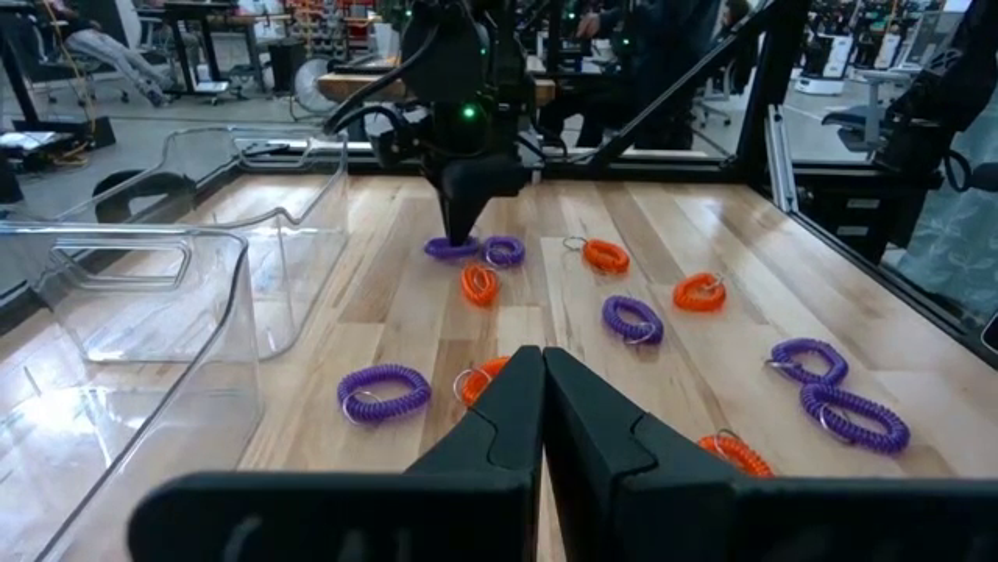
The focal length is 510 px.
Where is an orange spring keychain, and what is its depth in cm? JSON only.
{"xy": [465, 387], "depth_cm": 31.8}
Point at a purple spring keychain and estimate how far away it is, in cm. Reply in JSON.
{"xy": [646, 333], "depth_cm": 37.4}
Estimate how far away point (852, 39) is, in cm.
318.0
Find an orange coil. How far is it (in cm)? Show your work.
Pixel: (697, 295)
Endpoints: (674, 292), (725, 292)
Size in pixels = 725 - 674 = 51 px
Physical size ≈ 4.3 cm
Depth = focal length · physical size / size in pixels = 510 · 4.3 / 51 = 43.0 cm
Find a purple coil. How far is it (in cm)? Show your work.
Pixel: (368, 412)
Endpoints: (341, 403), (425, 380)
Size in pixels = √((425 - 341)² + (403 - 380)²) = 87 px
Physical size ≈ 5.2 cm
Depth = focal length · physical size / size in pixels = 510 · 5.2 / 87 = 30.5 cm
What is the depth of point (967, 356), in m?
0.37
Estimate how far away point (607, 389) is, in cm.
8.4
